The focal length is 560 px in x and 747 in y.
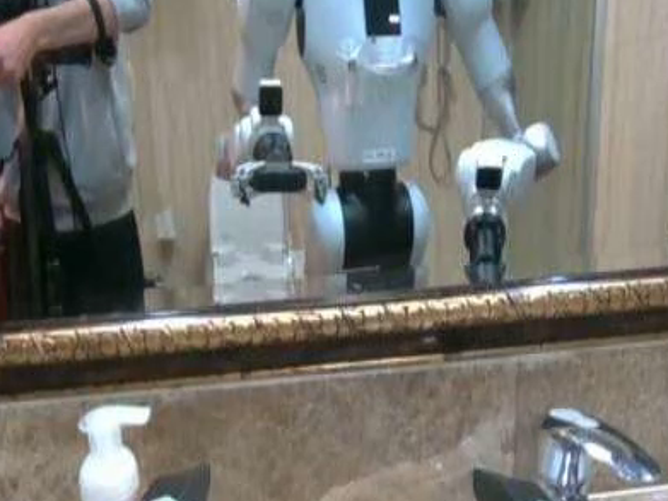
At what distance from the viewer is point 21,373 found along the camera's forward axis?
1.537 feet

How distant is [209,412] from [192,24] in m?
2.470

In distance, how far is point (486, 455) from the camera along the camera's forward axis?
526 millimetres

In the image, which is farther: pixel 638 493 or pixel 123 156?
pixel 123 156

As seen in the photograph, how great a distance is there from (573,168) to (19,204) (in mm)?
1970

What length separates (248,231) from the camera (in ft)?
7.733

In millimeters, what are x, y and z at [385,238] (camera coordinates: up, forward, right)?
(17, 1118, 101)

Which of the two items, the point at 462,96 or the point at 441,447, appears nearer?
the point at 441,447

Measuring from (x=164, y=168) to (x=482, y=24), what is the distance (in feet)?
6.401

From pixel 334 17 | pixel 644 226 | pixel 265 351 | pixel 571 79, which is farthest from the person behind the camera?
pixel 571 79

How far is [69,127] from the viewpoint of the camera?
54.58 inches

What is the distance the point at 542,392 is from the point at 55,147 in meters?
1.270

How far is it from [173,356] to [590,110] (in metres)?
2.106

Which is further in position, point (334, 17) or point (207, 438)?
point (334, 17)

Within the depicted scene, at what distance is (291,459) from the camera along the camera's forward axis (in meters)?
0.507

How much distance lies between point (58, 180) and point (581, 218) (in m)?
1.887

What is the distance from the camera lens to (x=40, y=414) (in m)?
0.477

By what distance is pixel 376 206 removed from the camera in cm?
111.4

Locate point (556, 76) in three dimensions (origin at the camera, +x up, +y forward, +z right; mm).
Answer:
(548, 2402, 933)

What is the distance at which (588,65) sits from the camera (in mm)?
2208

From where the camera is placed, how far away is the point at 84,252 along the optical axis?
1444 mm

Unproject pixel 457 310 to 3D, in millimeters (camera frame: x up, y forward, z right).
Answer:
(-40, 494, 109)

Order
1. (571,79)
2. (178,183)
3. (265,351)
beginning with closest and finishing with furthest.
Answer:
(265,351)
(571,79)
(178,183)
